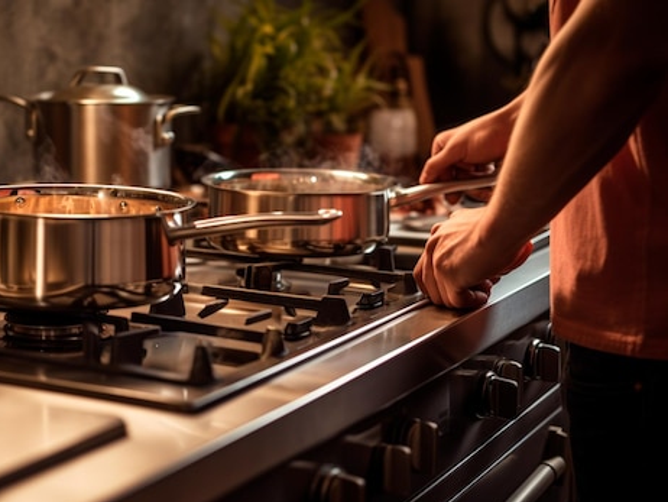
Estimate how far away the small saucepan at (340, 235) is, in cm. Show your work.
Edge pixels: (201, 182), (495, 182)
True size ≈ 34.5 cm
Apparent size = 495 − 201 = 294 px
Focal length ≈ 1310 px
Depth = focal length × true size / apparent size = 1310 × 34.5 / 294 = 153.7 cm
